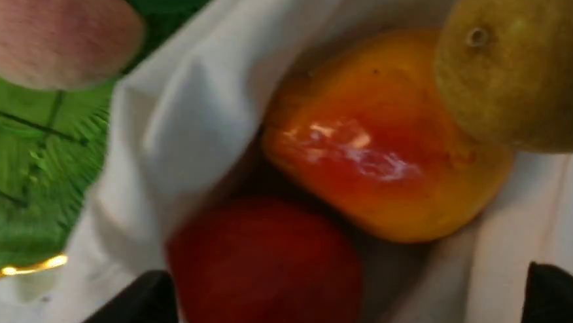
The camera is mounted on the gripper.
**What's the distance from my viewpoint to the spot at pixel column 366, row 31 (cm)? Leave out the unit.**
22.7

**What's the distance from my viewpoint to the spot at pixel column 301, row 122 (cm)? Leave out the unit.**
19.6

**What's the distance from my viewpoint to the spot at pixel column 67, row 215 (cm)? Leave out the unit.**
28.4

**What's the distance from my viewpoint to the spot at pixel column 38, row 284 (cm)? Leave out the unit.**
28.5

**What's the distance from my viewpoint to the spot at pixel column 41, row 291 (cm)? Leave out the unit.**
28.5

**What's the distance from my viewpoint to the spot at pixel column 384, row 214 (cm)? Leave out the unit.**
19.7

